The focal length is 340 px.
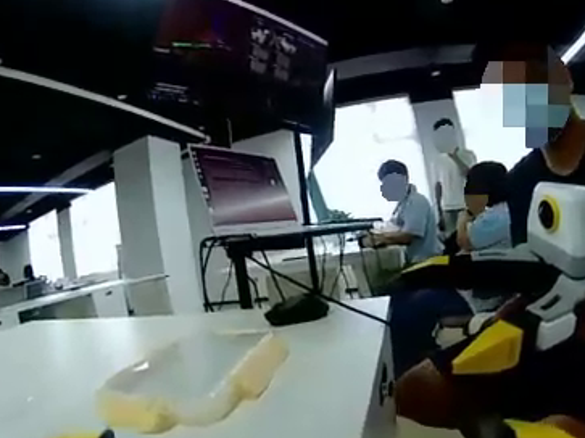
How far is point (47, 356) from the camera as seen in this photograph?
0.438 metres

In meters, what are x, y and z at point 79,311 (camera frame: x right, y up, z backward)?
(-2.017, -0.786, -2.662)

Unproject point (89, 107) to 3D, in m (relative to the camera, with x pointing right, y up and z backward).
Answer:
(-2.302, 1.375, -3.261)

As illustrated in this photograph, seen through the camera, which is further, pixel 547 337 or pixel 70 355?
pixel 70 355

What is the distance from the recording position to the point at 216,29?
2.536 feet

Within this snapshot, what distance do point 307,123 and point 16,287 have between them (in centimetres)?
374.4

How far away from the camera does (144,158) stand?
430.7 centimetres

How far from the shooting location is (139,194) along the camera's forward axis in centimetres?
429.0

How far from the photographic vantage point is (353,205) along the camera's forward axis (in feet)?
15.012

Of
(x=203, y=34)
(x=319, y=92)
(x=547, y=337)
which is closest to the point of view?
(x=547, y=337)

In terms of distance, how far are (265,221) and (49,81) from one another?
9.796 ft

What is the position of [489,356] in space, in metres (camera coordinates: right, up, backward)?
(0.116, -0.076, -0.163)

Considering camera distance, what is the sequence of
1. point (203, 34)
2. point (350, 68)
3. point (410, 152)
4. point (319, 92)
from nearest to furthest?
point (203, 34) → point (319, 92) → point (350, 68) → point (410, 152)

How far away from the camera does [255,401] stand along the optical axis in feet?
0.769

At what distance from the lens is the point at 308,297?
1.671ft

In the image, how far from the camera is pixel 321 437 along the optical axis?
0.172 m

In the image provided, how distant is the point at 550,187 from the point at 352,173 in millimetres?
4526

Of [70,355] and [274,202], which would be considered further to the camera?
[274,202]

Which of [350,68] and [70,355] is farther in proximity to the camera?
[350,68]

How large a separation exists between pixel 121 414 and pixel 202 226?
478.5 centimetres

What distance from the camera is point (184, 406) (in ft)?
0.712

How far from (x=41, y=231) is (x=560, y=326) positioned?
6684 mm

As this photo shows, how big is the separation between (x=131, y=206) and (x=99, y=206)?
1.106 m
